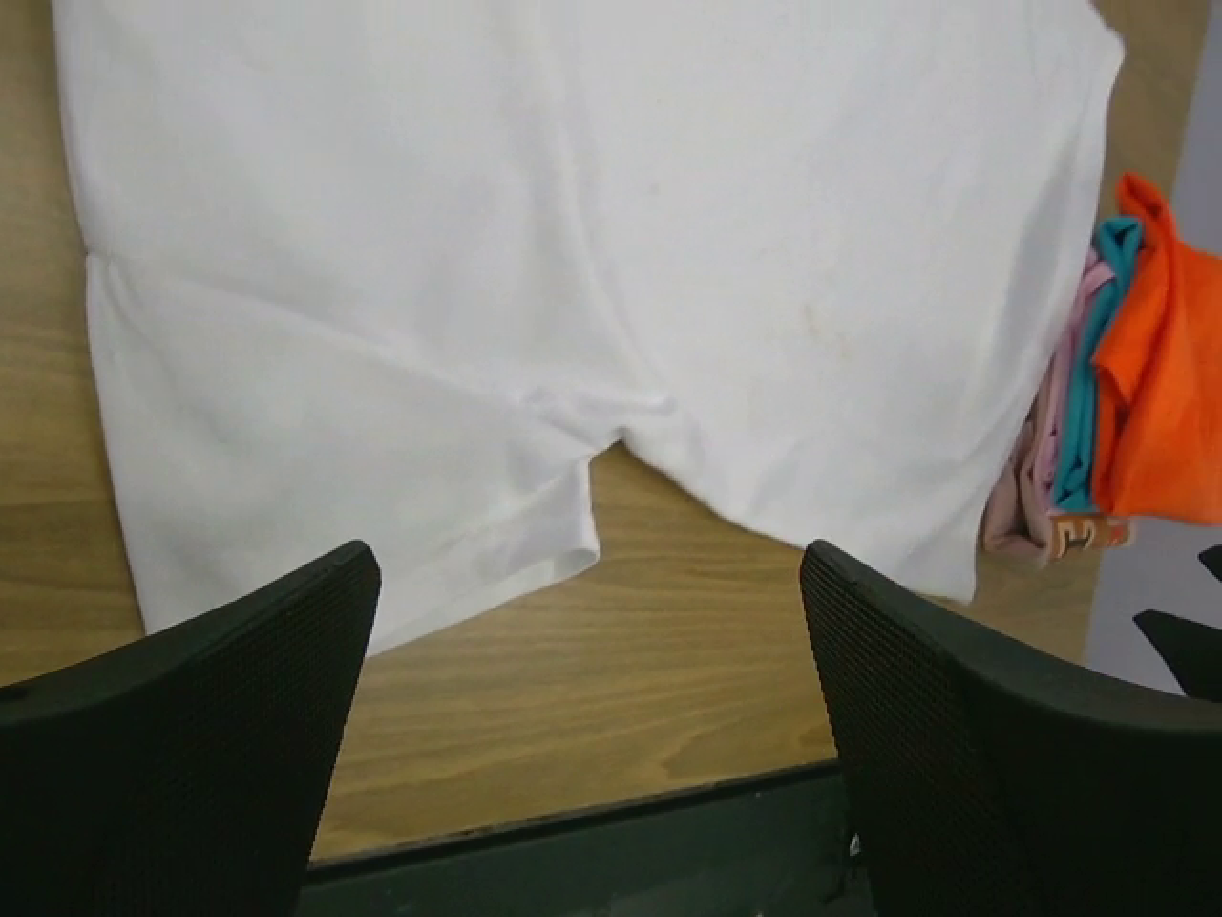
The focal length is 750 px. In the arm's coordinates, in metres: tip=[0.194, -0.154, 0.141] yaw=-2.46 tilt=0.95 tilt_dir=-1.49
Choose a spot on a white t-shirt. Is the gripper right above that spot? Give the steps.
White t-shirt: at (426, 249)
Spot straight below the gripper: (357, 483)
Offset right in the picture ≈ 0.027 m
Offset up in the picture ≈ 0.078 m
Picture right, in the arm's axes = (cos(yaw), sin(yaw)) = (cos(-2.46), sin(-2.46)) = (-0.777, -0.630)
Picture up, in the arm's axes = (-sin(yaw), cos(yaw)) = (0.630, -0.777)
Move = offset right * picture right + offset up * picture up = 0.027 * (-0.777, -0.630) + 0.078 * (0.630, -0.777) = (0.028, -0.078) m
New position = tip + move = (0.194, -0.154) + (0.028, -0.078) = (0.222, -0.232) m
Length of the move = sqrt(0.028^2 + (-0.078)^2) = 0.083 m
Lined up (within 0.02 m)? 0.083 >= 0.02, so no
